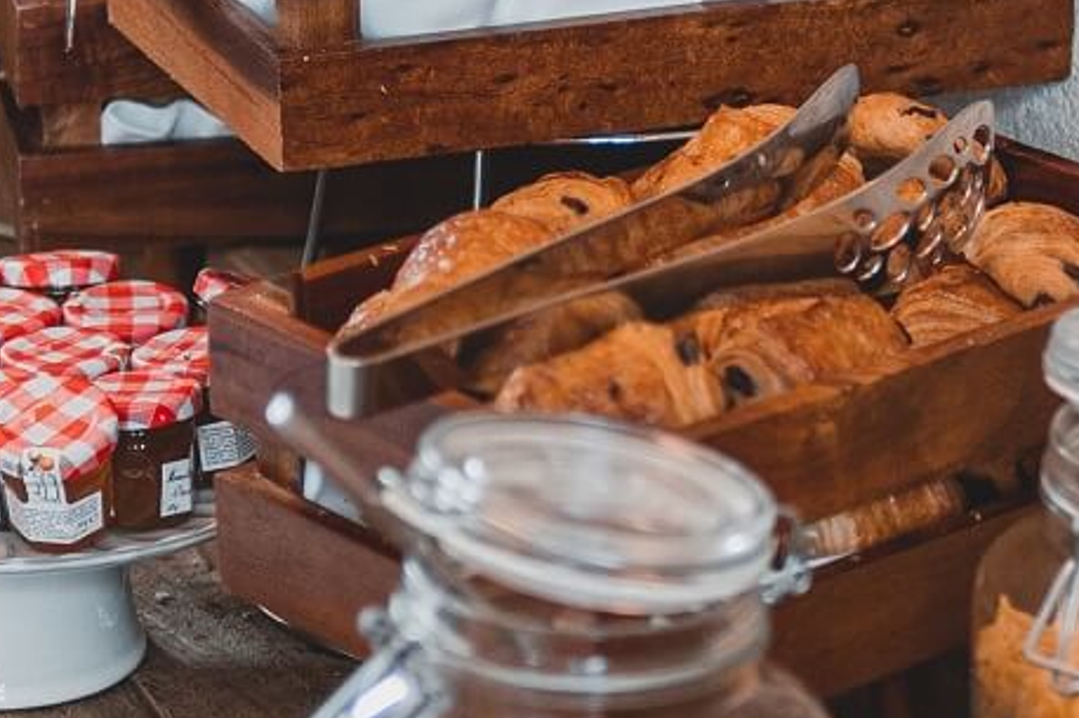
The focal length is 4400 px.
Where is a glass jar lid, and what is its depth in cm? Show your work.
Position in the image: (587, 514)
Edge pixels: (385, 481), (771, 547)
Size in the image = sqrt((771 - 385)^2 + (547 - 481)^2) = 392 px
True size ≈ 9.9 cm
Depth = focal length * true size / size in the image = 4400 * 9.9 / 392 = 111.1 cm
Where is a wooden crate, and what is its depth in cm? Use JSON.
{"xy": [766, 434], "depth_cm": 124.6}
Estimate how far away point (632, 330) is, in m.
1.274
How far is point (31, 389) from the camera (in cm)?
143.8
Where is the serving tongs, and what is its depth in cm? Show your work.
Position in the image: (684, 217)
Edge pixels: (326, 368), (990, 151)
Size in the image = sqrt((990 - 326)^2 + (368 - 151)^2) = 699 px
True size ≈ 21.1 cm
Depth = focal length * true size / size in the image = 4400 * 21.1 / 699 = 132.8 cm
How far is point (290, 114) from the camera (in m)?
1.426
